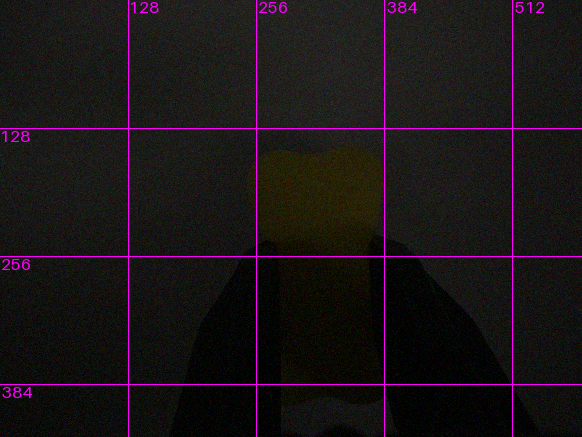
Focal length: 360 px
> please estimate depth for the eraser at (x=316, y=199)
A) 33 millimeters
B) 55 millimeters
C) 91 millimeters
C
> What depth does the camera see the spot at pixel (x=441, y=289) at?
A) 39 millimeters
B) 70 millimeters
B
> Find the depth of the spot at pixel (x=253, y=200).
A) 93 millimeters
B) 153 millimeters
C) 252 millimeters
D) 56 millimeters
A
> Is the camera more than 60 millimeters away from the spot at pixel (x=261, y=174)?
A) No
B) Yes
B
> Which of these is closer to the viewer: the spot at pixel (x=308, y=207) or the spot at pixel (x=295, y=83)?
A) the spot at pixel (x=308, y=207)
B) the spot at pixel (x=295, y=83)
A
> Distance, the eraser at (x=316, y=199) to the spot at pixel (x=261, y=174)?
16 millimeters
